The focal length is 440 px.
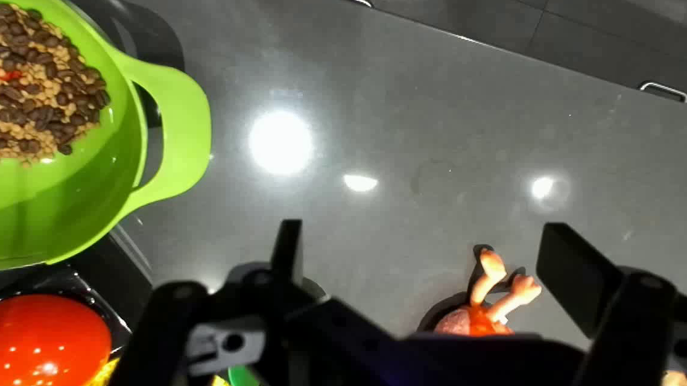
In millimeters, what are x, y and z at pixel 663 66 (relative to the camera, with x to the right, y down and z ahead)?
(1101, -438, 1528)

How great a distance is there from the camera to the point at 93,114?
1.066 feet

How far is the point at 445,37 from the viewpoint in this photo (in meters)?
0.396

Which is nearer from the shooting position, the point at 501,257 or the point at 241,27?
the point at 241,27

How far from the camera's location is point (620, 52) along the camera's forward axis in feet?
4.776

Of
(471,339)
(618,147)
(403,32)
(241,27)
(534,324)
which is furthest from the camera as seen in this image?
(534,324)

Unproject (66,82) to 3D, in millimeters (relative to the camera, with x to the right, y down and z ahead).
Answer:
(-196, -79, 314)

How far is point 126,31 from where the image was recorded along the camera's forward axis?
0.322 meters

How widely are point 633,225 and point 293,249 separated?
0.587m

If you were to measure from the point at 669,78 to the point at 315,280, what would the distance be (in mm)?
1676

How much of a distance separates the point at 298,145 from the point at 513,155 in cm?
23.4

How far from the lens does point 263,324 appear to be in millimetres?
107

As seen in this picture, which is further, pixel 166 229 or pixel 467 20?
pixel 467 20

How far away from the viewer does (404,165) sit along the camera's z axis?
0.434 meters

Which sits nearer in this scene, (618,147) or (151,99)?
(151,99)

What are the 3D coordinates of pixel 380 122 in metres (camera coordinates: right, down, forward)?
(0.034, -0.065, 0.409)

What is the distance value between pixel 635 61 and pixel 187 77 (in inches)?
65.54

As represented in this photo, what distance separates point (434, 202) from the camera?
0.463 m

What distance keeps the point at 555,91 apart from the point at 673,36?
1.431 metres

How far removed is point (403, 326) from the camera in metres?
0.521

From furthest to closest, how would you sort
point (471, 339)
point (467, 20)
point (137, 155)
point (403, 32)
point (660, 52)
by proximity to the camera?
point (660, 52), point (467, 20), point (403, 32), point (137, 155), point (471, 339)

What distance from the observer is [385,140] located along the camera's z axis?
1.367 ft

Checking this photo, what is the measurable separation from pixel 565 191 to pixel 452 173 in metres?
0.157
